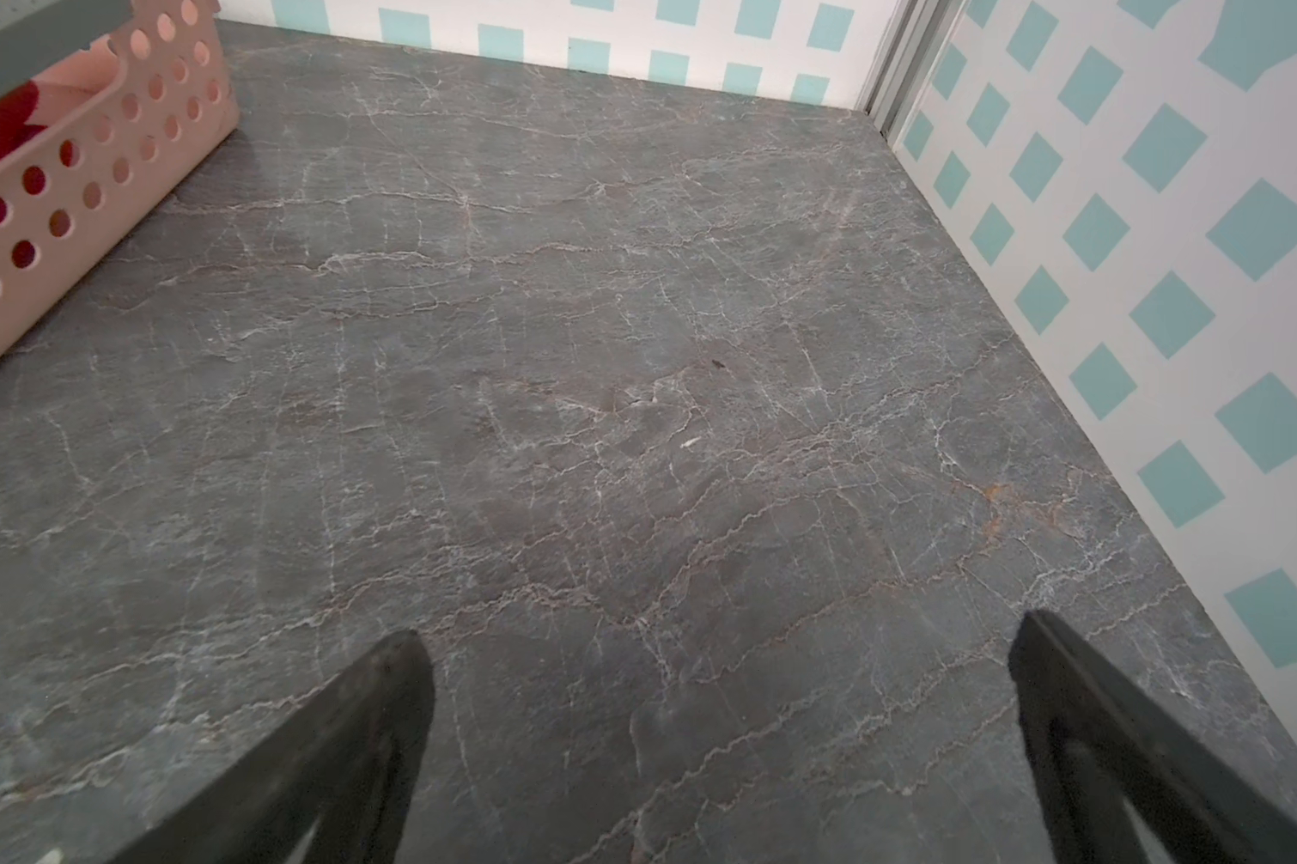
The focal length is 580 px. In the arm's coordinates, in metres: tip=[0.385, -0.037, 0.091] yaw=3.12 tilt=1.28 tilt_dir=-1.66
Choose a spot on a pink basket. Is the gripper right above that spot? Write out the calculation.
Pink basket: at (137, 106)
Where the gripper would land: (644, 790)
Error right in the image ≈ -0.210 m
Error up in the image ≈ 0.174 m
Image right, in the arm's axes = (cos(yaw), sin(yaw)) = (cos(3.12), sin(3.12)) = (-1.000, 0.022)
Image up, in the arm's axes = (-sin(yaw), cos(yaw)) = (-0.022, -1.000)
Move = error right * image right + error up * image up = -0.210 * (-1.000, 0.022) + 0.174 * (-0.022, -1.000) = (0.206, -0.179) m
New position = tip + move = (0.385, -0.037) + (0.206, -0.179) = (0.591, -0.216) m
Distance to move = sqrt(0.206^2 + (-0.179)^2) = 0.273 m
Lined up (within 0.02 m)? 0.273 >= 0.02, so no
